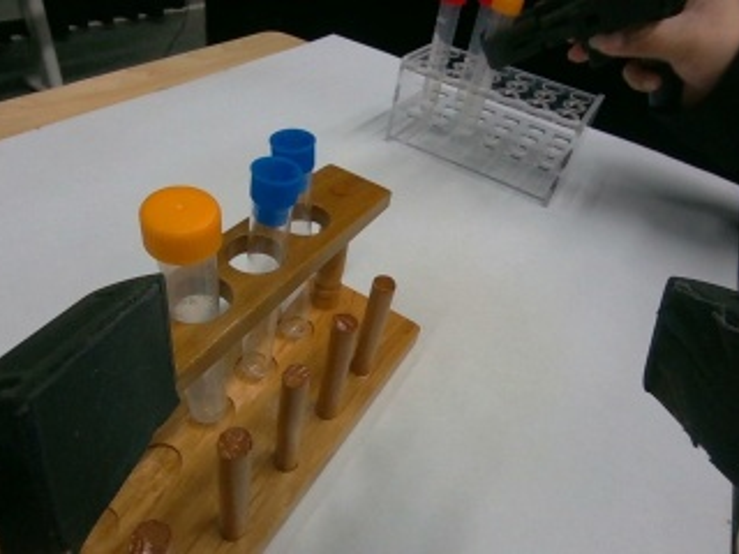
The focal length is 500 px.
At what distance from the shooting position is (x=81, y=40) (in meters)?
2.017

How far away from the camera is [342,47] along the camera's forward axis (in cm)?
62.1

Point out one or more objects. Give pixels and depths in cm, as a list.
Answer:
- orange-capped tube (181, 227): 12.7 cm

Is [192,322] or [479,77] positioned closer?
[192,322]

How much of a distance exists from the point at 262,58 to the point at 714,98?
16.97 inches

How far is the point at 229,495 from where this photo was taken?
152mm

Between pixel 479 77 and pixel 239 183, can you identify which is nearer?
pixel 239 183

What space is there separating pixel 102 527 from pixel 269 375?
86 millimetres

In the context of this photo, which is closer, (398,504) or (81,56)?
(398,504)

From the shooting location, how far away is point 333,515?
202mm

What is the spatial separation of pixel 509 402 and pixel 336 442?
9.7 cm

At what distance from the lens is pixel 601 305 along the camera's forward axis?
0.329 metres

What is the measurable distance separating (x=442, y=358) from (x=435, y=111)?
0.852 ft

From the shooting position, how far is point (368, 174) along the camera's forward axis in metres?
0.405

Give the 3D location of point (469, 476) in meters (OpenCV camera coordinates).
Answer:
(0.045, 0.089, 0.224)

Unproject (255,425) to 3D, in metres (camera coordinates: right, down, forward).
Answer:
(-0.048, 0.062, 0.209)

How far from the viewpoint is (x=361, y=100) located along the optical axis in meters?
0.513

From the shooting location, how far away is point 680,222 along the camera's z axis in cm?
42.7
